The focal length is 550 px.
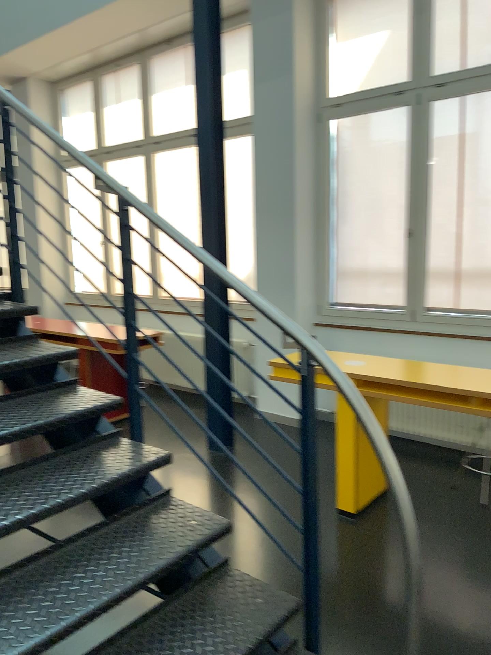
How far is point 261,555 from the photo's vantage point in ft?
9.23

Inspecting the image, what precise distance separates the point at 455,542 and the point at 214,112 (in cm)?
326

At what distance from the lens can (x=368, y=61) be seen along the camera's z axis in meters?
4.50

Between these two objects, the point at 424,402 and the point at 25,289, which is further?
the point at 424,402

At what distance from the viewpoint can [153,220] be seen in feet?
6.34

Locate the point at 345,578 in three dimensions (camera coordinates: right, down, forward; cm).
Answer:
(49, 125, 265)

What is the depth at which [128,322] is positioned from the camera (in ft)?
7.30

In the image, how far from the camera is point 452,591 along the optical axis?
2562mm

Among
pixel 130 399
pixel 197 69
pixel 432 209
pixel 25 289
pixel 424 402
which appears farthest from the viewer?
pixel 432 209

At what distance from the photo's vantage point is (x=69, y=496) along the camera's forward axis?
179 centimetres

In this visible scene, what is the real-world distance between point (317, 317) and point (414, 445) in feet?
4.48

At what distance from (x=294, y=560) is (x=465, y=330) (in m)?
2.29

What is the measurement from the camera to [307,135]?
15.2ft

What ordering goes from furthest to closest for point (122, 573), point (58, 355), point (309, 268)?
point (309, 268) > point (58, 355) > point (122, 573)

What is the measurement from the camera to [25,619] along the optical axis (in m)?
1.41

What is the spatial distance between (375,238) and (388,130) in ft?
2.88

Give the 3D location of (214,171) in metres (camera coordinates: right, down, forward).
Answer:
(-0.22, -1.11, 4.07)

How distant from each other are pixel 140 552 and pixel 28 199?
6.18ft

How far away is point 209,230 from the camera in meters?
4.11

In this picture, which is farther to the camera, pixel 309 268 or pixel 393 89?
pixel 309 268

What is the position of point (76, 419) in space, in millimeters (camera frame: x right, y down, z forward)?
(-690, 408, 2242)

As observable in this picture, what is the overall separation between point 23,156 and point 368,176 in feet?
9.64

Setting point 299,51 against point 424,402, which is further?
point 299,51
